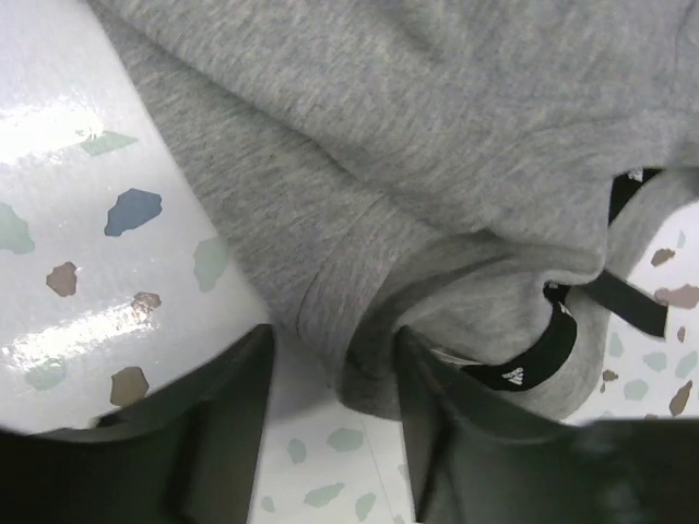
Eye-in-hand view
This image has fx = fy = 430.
From the lens, the black-taped collar at (x=524, y=366) is about 0.163 meters away.
From the lens, the grey cloth at (x=437, y=142) is about 0.129 meters away.
From the lens, the spot at (x=196, y=197) is about 0.136 meters away.
